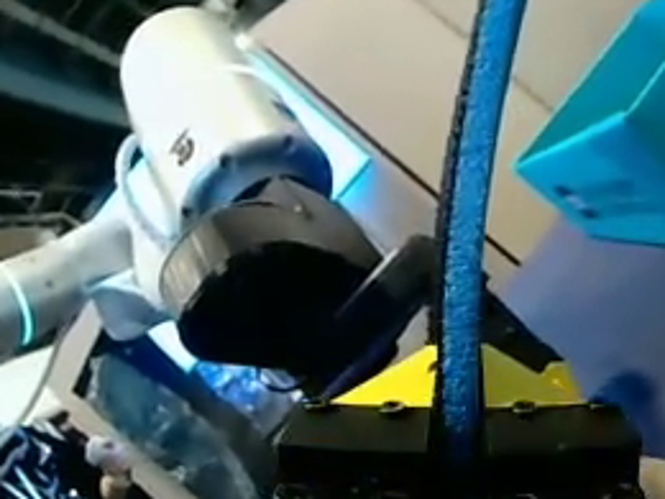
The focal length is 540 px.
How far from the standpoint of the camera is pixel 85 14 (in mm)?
4464

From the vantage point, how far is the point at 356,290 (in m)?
0.228

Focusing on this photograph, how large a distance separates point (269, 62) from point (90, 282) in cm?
148.3

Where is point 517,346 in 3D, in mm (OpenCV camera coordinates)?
(70, 39, 198)

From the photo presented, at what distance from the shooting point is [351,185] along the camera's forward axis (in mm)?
1925

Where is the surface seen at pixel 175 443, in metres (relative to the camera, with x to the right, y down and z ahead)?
(-0.813, 0.974, 2.497)

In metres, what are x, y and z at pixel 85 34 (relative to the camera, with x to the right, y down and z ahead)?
(-2.570, -1.947, 4.681)

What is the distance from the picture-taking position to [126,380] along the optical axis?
2494 mm

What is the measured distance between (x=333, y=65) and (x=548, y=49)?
923mm

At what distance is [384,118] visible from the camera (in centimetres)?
195.9

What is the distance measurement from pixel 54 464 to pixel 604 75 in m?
1.508

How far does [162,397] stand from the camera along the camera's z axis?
2467mm

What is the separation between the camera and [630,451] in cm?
6.8

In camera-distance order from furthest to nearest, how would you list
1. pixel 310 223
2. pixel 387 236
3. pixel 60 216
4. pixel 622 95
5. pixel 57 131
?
pixel 60 216
pixel 57 131
pixel 387 236
pixel 622 95
pixel 310 223

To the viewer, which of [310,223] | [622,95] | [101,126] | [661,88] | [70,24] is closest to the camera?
[310,223]

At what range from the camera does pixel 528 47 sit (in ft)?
6.707

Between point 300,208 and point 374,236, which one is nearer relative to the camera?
point 300,208

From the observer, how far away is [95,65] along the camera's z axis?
16.770 feet

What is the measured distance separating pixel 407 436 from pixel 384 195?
6.167 feet

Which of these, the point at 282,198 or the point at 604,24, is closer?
the point at 282,198

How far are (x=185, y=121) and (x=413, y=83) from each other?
6.062ft

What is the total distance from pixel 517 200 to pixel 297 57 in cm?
100.6

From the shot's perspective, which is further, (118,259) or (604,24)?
(604,24)
